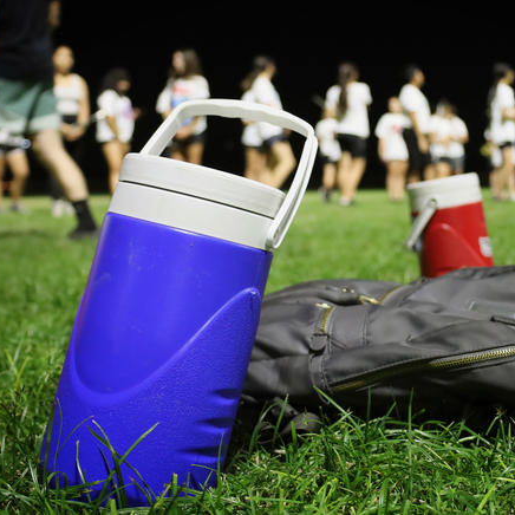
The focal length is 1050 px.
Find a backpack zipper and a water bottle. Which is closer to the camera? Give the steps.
Backpack zipper: pixel (430, 365), depth: about 98.7 cm
Water bottle: pixel (168, 319), depth: about 88.2 cm
Compare the depths: 88.2 < 98.7
Closer to the camera: water bottle
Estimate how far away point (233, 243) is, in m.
0.886
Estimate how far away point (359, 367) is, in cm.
101.3
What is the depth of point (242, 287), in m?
0.901
